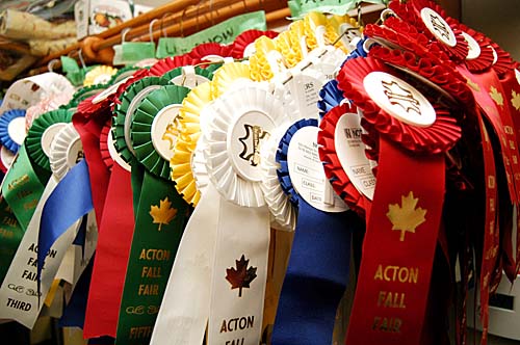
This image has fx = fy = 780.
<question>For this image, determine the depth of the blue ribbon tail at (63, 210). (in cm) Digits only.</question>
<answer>79.1</answer>
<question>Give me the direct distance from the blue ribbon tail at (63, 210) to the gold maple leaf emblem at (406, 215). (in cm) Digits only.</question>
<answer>39.6</answer>
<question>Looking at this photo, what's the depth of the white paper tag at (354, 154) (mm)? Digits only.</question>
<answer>567</answer>
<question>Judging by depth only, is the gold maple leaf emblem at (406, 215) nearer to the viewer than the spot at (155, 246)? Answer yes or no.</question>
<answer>yes</answer>
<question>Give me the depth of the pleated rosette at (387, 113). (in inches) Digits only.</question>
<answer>20.8</answer>
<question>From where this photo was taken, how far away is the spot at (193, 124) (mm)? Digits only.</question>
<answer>660</answer>
